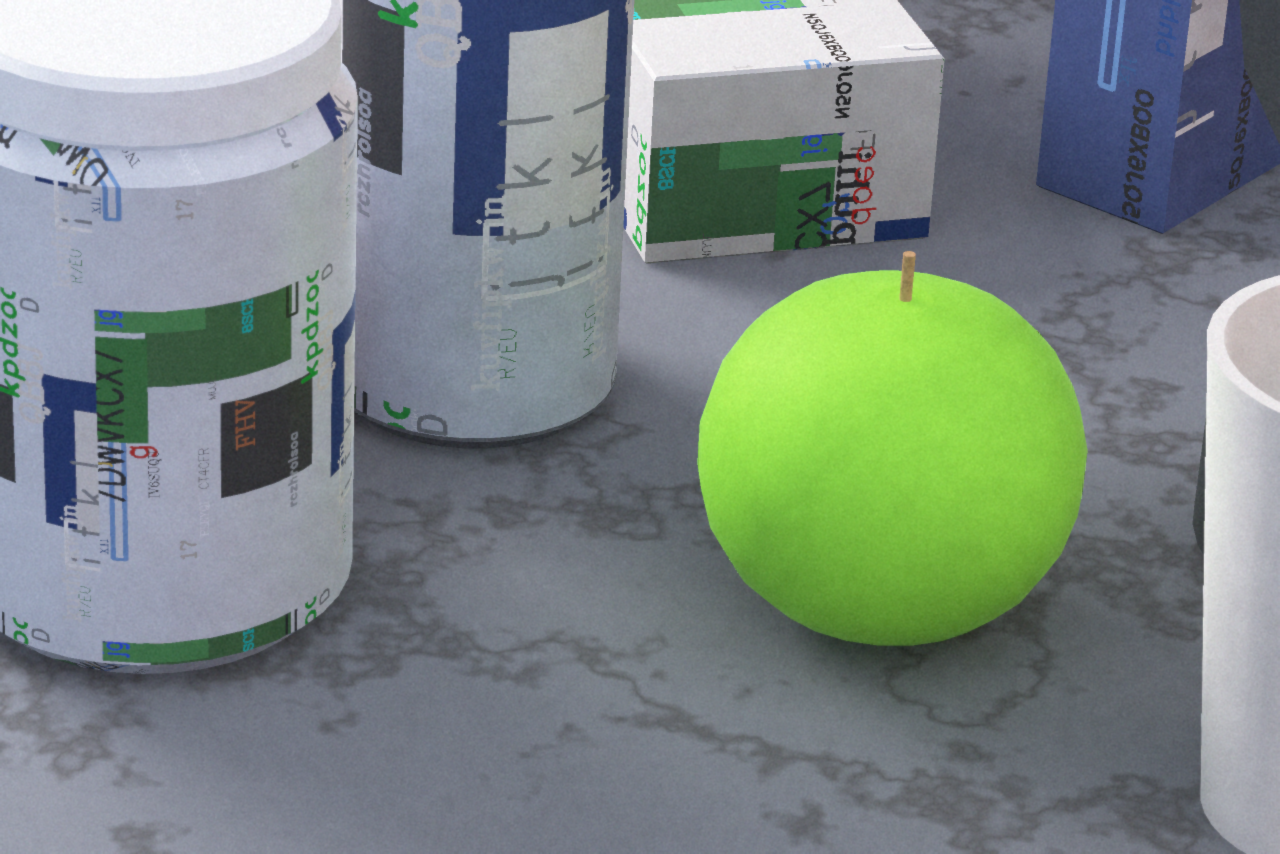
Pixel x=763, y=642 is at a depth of 83.3 centimetres.
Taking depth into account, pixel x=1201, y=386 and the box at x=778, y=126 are 11.9 centimetres apart.
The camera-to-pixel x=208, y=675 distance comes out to 81.3 centimetres.
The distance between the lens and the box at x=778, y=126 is 96.7 centimetres.
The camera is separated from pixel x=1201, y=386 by 93.6 centimetres.
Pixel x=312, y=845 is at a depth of 76.4 centimetres.
